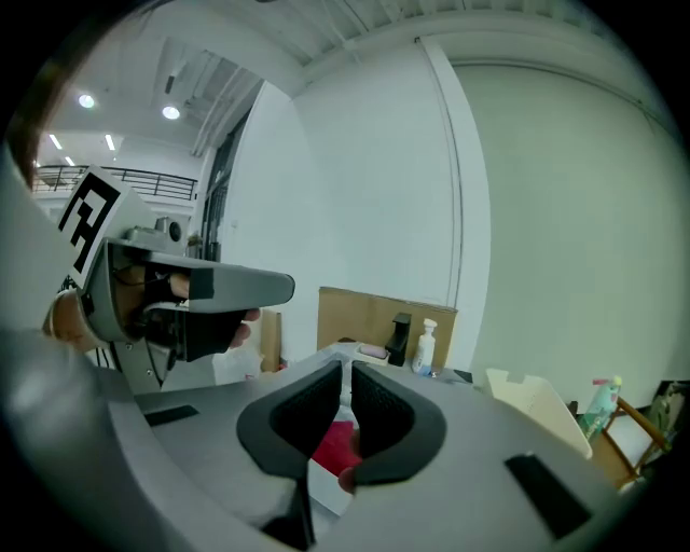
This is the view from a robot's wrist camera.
true distance point (x=308, y=133) to point (x=283, y=265)	95.9 cm
point (x=286, y=330) observed depth	101.0 cm
est. distance point (x=381, y=263) to point (x=491, y=326)	56.0 cm
measured depth of point (x=308, y=133)	90.4 cm
proximity winner point (x=335, y=174) vs point (x=283, y=265)	Point (x=335, y=174)
measured depth of point (x=426, y=325)	42.8 cm
point (x=381, y=263) depth value	65.9 cm
estimated depth of point (x=491, y=326)	54.9 cm
